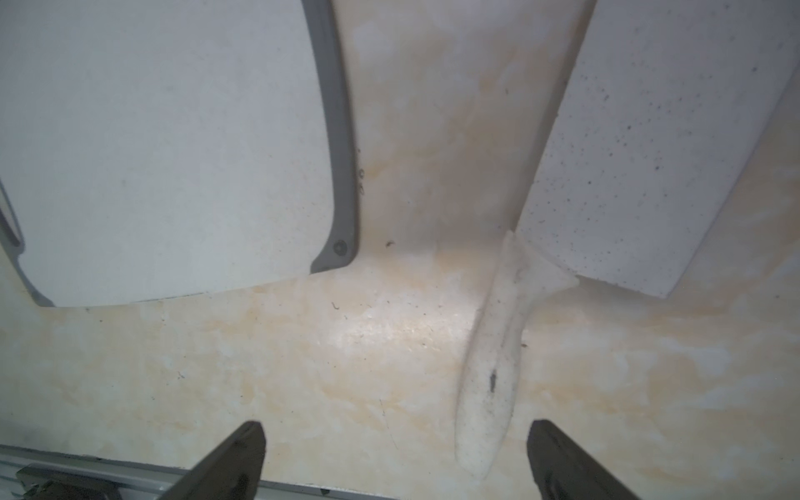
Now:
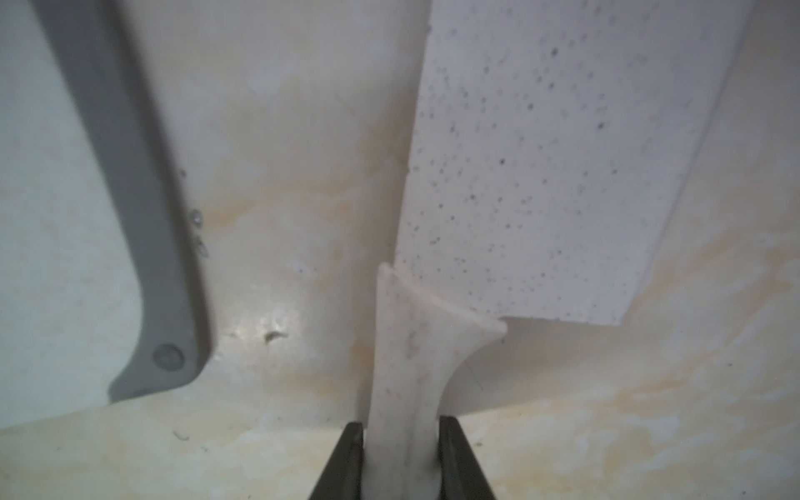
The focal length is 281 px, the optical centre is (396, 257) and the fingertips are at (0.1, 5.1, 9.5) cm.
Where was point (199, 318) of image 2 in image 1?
[356, 228]
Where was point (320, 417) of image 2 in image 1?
[411, 304]
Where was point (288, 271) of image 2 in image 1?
[402, 202]
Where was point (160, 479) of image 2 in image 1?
[322, 335]
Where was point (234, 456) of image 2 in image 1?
[360, 326]
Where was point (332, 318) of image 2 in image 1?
[423, 233]
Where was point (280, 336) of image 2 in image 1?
[394, 243]
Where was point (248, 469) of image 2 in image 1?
[367, 337]
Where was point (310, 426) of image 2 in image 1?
[405, 310]
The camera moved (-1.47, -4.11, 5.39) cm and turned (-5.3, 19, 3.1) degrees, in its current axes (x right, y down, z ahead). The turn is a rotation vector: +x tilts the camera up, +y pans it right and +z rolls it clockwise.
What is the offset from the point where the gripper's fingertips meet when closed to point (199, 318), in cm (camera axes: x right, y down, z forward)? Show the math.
In image 1: (356, 228)
Lens distortion: small
With the camera's turn undone = (356, 228) rotated by (5.3, -19, -3.1) degrees = (248, 202)
Parallax in y = 202 - 318 = -116 px
Pixels from centre = 202 - 257 = -55 px
Depth = (focal length * move down - pixels from centre * move ahead) / parallax = (281 * (-4.11) - (-55) * 5.39) / (-116) = (-1154.91 - (-296.45)) / (-116) = -858.46 / (-116) = 7.4 cm
Right of the camera = (x - centre x) * depth / focal length = (199 - 396) * 7.4 / 281 = -5.2 cm
Down from the camera = (y - centre y) * depth / focal length = (318 - 257) * 7.4 / 281 = 1.6 cm
From the fingertips = (right, down, depth) - fingertips = (-5.2, 1.6, 7.4) - (0.1, 5.1, 9.5) = (-5.3, -3.5, -2.1) cm
Between the fingers? no
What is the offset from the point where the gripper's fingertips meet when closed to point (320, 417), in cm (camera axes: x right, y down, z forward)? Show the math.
In image 1: (411, 304)
Lens distortion: small
With the camera's turn undone = (411, 304) rotated by (5.3, -19, -3.1) degrees = (318, 280)
Parallax in y = 280 - 417 = -137 px
Pixels from centre = 280 - 257 = 23 px
Depth = (focal length * move down - pixels from centre * move ahead) / parallax = (281 * (-4.11) - 23 * 5.39) / (-137) = (-1154.91 - 123.97) / (-137) = -1278.88 / (-137) = 9.3 cm
Right of the camera ~ -2.5 cm
Down from the camera ~ 4.9 cm
From the fingertips = (right, down, depth) - fingertips = (-2.5, 4.9, 9.3) - (0.1, 5.1, 9.5) = (-2.6, -0.2, -0.2) cm
Between the fingers? maybe
